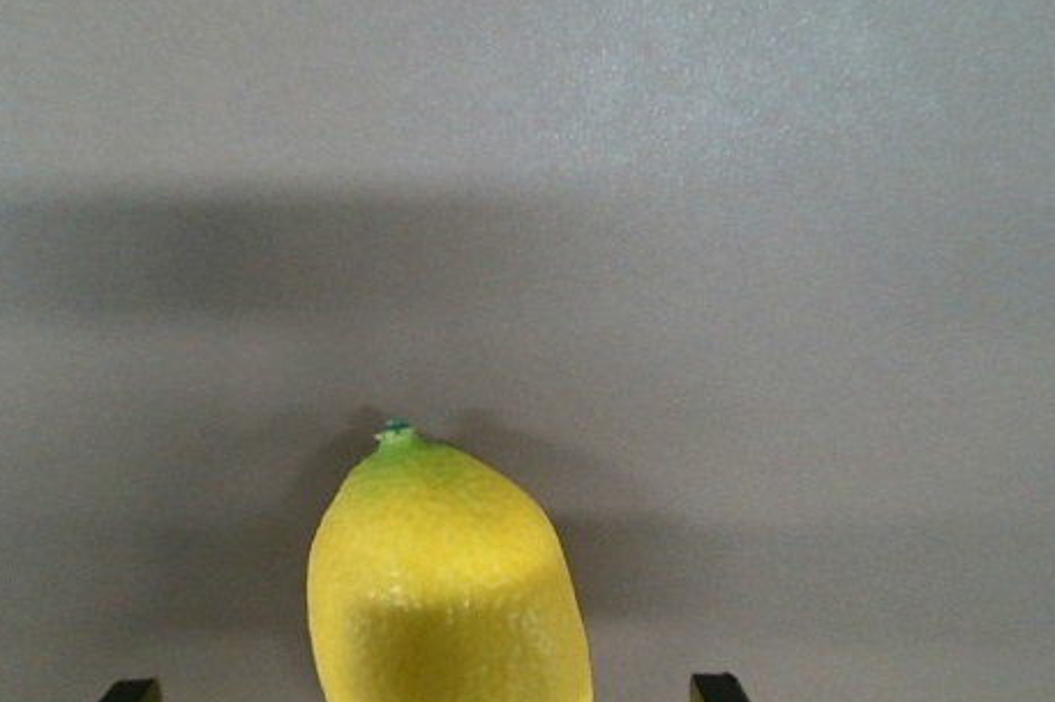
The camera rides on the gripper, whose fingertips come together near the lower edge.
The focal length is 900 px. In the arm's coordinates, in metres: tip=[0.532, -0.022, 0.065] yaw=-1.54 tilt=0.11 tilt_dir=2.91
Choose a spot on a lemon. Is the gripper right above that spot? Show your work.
Lemon: pixel (444, 613)
Spot straight below the gripper: (432, 668)
Error right in the image ≈ 0.001 m
Error up in the image ≈ 0.010 m
Image right, in the arm's axes = (cos(yaw), sin(yaw)) = (cos(-1.54), sin(-1.54)) = (0.031, -1.000)
Image up, in the arm's axes = (-sin(yaw), cos(yaw)) = (1.000, 0.031)
Move = error right × image right + error up × image up = 0.001 × (0.031, -1.000) + 0.010 × (1.000, 0.031) = (0.010, -0.001) m
Goal = tip + move = (0.532, -0.022) + (0.010, -0.001) = (0.542, -0.023) m
Distance to move = √(0.010² + (-0.001)²) = 0.010 m
Lined up (within 0.02 m)? 0.010 < 0.02, so yes
